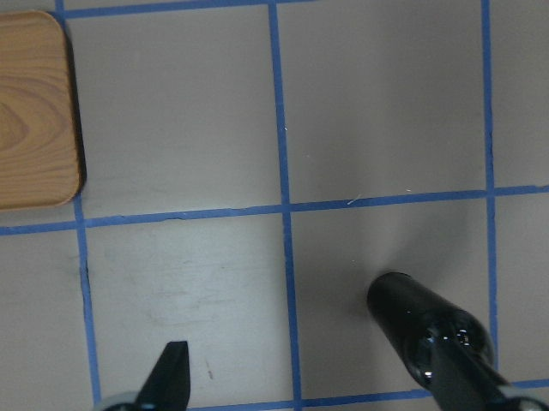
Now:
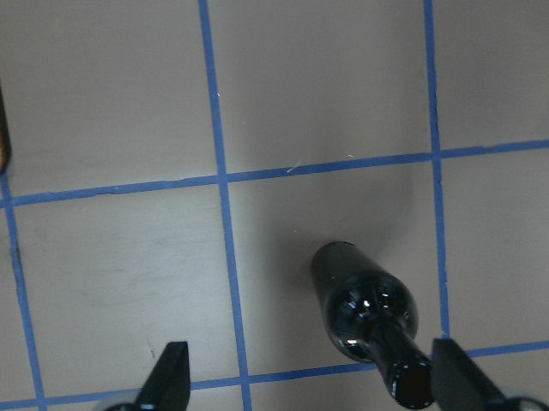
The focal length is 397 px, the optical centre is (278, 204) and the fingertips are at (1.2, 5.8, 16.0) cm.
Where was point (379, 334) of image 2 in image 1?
[463, 368]
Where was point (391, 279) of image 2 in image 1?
[466, 315]
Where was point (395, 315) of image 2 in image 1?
[476, 350]
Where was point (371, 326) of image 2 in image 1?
[452, 360]
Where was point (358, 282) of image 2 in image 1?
[435, 319]
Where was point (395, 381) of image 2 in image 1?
out of view
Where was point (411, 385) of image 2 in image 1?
out of view
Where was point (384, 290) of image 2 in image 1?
[462, 326]
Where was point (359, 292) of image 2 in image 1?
[438, 328]
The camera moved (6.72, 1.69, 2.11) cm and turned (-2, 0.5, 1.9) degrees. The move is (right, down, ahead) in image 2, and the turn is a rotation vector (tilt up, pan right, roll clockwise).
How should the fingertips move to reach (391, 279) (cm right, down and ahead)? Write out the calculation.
In image 1: (466, 315)
Lens distortion: small
Without the rotation = (466, 315) rotated by (2, -0.5, -1.9) degrees = (463, 294)
Disparity in x = 463 - 391 = 72 px
Pixels from centre = 463 - 278 = 185 px
Depth = (focal length * move right - pixels from centre * move ahead) / disparity = (397 * 6.72 - 185 * 2.11) / 72 = (2667.84 - 390.35) / 72 = 2277.49 / 72 = 31.6 cm
Right of the camera = (x - centre x) * depth / focal length = (391 - 278) * 31.6 / 397 = 9.0 cm
Down from the camera = (y - centre y) * depth / focal length = (279 - 204) * 31.6 / 397 = 6.0 cm
Offset = (right, down, depth) - fingertips = (9.0, 6.0, 31.6) - (1.2, 5.8, 16.0) = (7.8, 0.2, 15.6) cm
If I closed now, would that point be between the fingertips? no
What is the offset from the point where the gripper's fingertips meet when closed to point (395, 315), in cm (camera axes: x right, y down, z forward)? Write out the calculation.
In image 1: (476, 350)
Lens distortion: small
Without the rotation = (476, 350) rotated by (2, -0.5, -1.9) degrees = (474, 327)
Disparity in x = 474 - 395 = 79 px
Pixels from centre = 474 - 278 = 196 px
Depth = (focal length * move right - pixels from centre * move ahead) / disparity = (397 * 6.72 - 196 * 2.11) / 79 = (2667.84 - 413.56) / 79 = 2254.28 / 79 = 28.5 cm
Right of the camera = (x - centre x) * depth / focal length = (395 - 278) * 28.5 / 397 = 8.4 cm
Down from the camera = (y - centre y) * depth / focal length = (315 - 204) * 28.5 / 397 = 8.0 cm
Offset = (right, down, depth) - fingertips = (8.4, 8.0, 28.5) - (1.2, 5.8, 16.0) = (7.2, 2.2, 12.5) cm
If I closed now, would that point be between the fingertips? no
